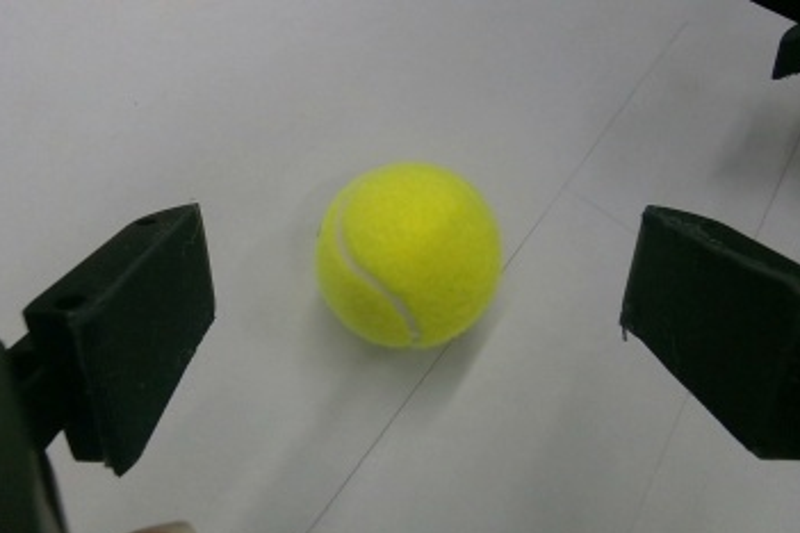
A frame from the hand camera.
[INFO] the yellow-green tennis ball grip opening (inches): 2.4
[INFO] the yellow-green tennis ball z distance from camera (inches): 5.9
